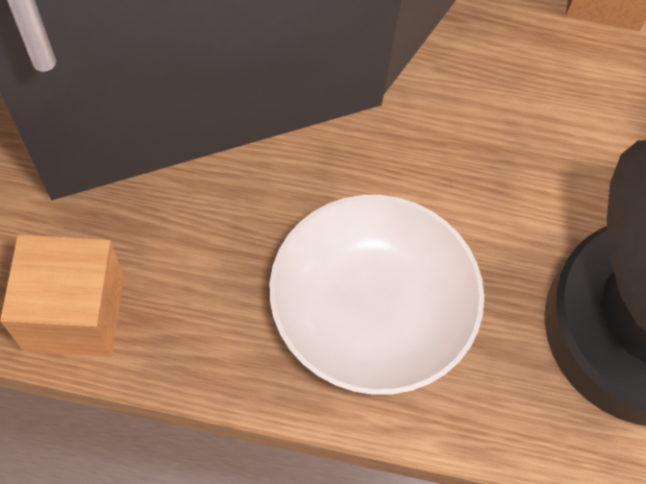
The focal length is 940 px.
Distance of the bowl at pixel [377, 294] from the lens? Use a full sentence. The estimated depth of the bowl at pixel [377, 294] from the camera is 59.0 centimetres.
Distance of the spot at [346, 98] from the lens? Use a full sentence. The estimated depth of the spot at [346, 98] from the camera is 62.6 centimetres.
Distance of the cube at pixel [63, 295] from the lens? Use a full sentence. The estimated depth of the cube at pixel [63, 295] from the camera is 52.8 centimetres.
Distance of the spot at [236, 132] from the lens? Use a full sentence. The estimated depth of the spot at [236, 132] from the camera is 61.4 centimetres.
